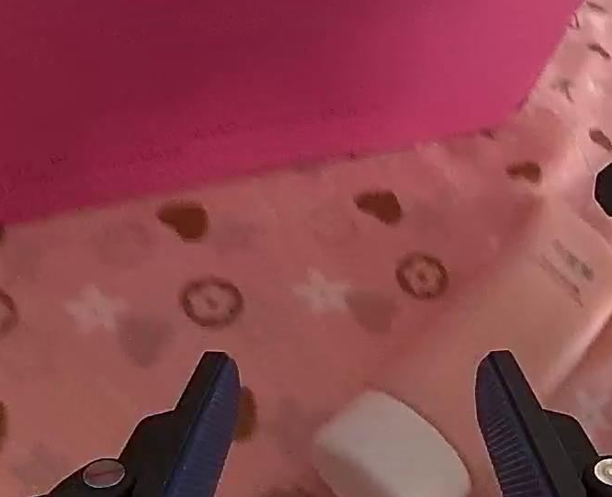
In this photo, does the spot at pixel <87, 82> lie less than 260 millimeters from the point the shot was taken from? yes
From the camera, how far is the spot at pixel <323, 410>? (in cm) Roughly 17 centimeters.
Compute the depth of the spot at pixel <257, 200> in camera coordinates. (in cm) Looks like 22 centimeters.
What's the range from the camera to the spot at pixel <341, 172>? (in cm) It's 24 centimeters away.
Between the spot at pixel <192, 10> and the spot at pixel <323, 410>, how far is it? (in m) I get 0.13 meters.
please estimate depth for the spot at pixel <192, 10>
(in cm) Depth: 16 centimeters.
